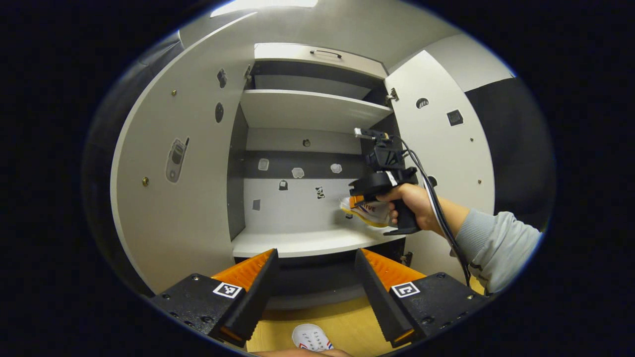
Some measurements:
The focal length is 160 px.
<question>How far away from the viewer does the point at [387, 227] sit?
(A) 184 mm
(B) 293 mm
(C) 115 mm
(D) 467 mm</question>
<answer>D</answer>
<question>What's the distance from my viewpoint to the point at [341, 100]?
(A) 263 mm
(B) 392 mm</question>
<answer>B</answer>
<question>Straight-line distance, the point at [305, 181] to the point at [296, 75]?
(A) 641 mm
(B) 440 mm
(C) 302 mm</question>
<answer>B</answer>
<question>distance from the point at [239, 176] to the point at [339, 184]?
(A) 1030 mm
(B) 624 mm
(C) 378 mm
(D) 1700 mm</question>
<answer>C</answer>
<question>Report the depth value at the point at [305, 181].
(A) 1272 mm
(B) 589 mm
(C) 1869 mm
(D) 865 mm</question>
<answer>B</answer>
<question>Estimate the camera's range to the point at [339, 184].
(A) 947 mm
(B) 2127 mm
(C) 632 mm
(D) 1419 mm</question>
<answer>C</answer>
